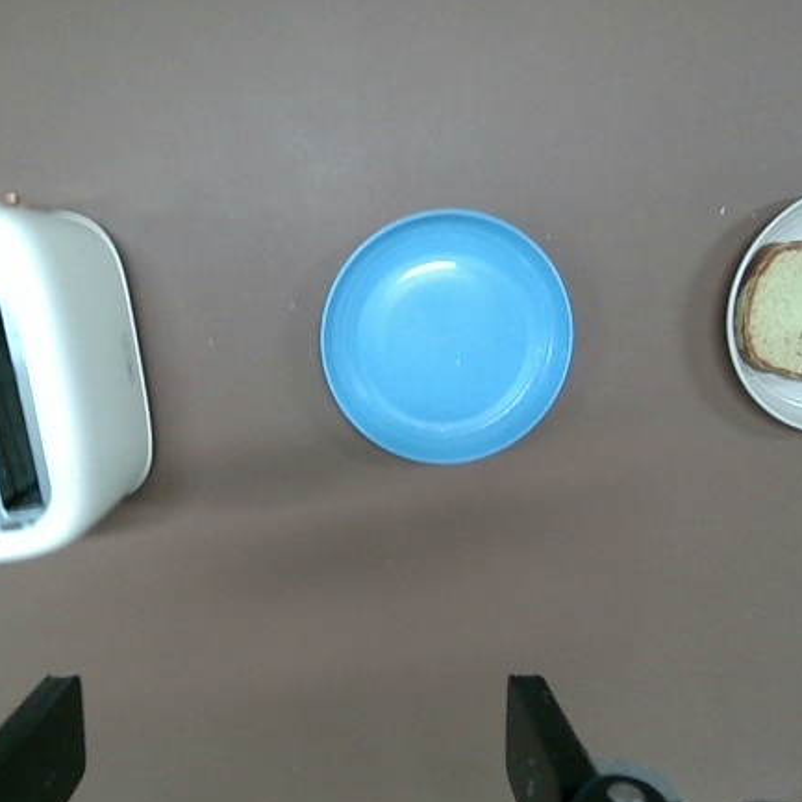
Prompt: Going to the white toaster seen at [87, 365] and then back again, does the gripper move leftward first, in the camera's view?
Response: Yes.

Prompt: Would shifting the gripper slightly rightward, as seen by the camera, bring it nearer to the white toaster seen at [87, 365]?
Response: No.

